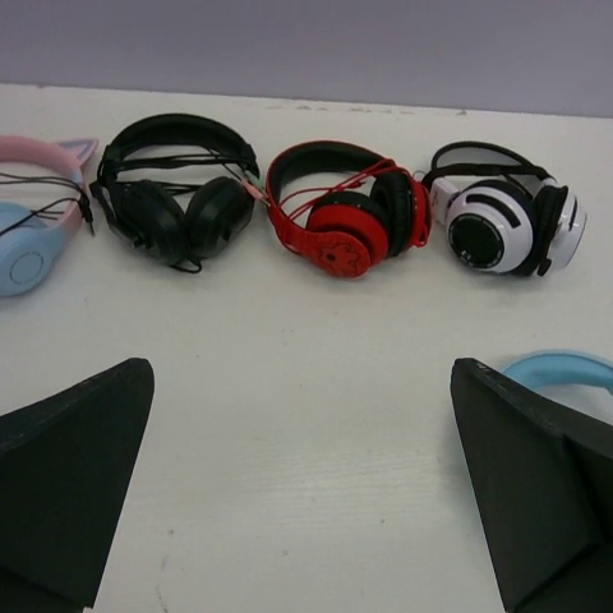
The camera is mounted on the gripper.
Grasp planning: width of the padded ear cup at pixel (221, 207)? (in centimetres) Leave out the unit.
5

depth from camera for the headphones at pixel (516, 222)
(in centimetres) Leave out the unit.
49

What distance is the padded ear cup at pixel (221, 207) from the camera at? (in centimetres) Leave out the unit.
47

The blue headband at pixel (542, 369) is how far from the camera? (in centimetres) Leave out the unit.
47

